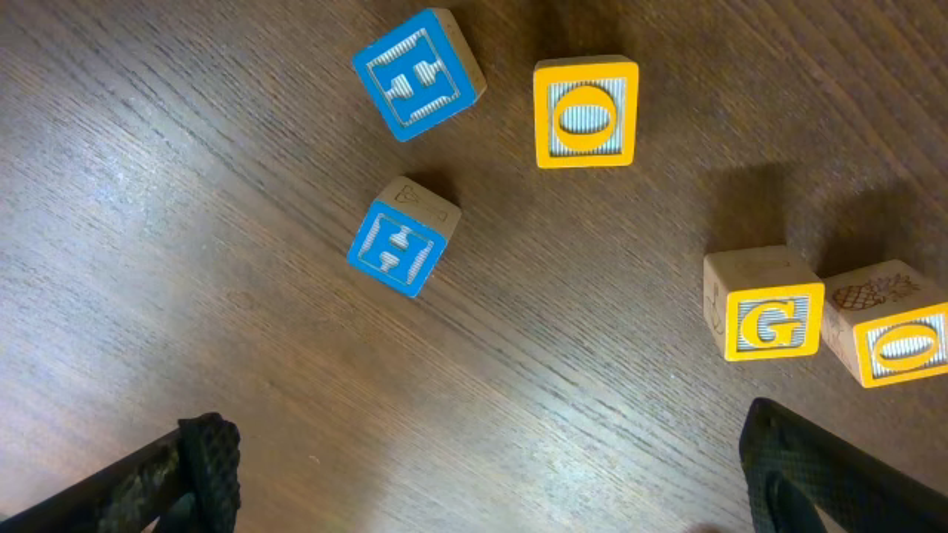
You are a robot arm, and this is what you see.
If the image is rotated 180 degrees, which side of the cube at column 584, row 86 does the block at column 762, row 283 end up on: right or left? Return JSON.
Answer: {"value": "left"}
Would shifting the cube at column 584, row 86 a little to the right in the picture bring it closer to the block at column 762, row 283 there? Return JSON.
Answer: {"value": "yes"}
